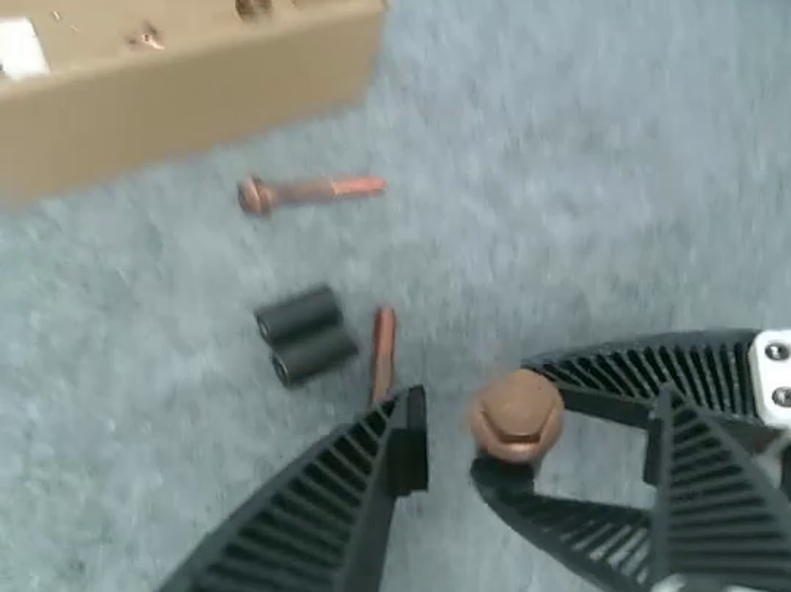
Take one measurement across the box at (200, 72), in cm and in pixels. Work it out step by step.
Physical size ≈ 15.5 cm
Edge pixels: (49, 72), (371, 72)
Size in the image = 371 - 49 = 322 px
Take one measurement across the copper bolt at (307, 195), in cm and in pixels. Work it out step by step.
Physical size ≈ 5.9 cm
Edge pixels: (238, 195), (354, 196)
Size in the image = √((354 - 238)² + (196 - 195)²) = 116 px
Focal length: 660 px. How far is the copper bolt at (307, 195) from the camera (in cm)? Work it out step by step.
Depth = focal length × physical size / size in the image = 660 × 5.9 / 116 = 33.6 cm
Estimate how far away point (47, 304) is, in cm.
28.1
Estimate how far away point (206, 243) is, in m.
0.314
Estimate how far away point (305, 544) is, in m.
0.082
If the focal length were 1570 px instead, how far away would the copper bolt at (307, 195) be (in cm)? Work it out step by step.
Depth = focal length × physical size / size in the image = 1570 × 5.9 / 116 = 79.9 cm
